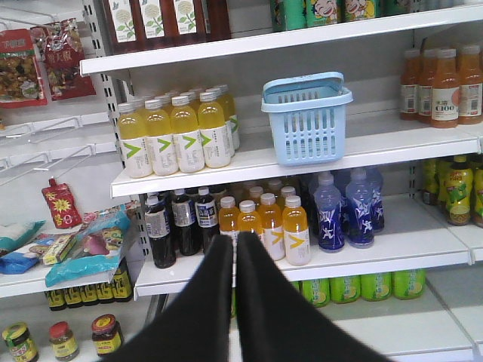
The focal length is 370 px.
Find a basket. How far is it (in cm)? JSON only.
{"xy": [308, 127], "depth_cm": 81.3}
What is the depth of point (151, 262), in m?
0.984
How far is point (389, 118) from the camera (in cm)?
113.5
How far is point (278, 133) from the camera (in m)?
0.828
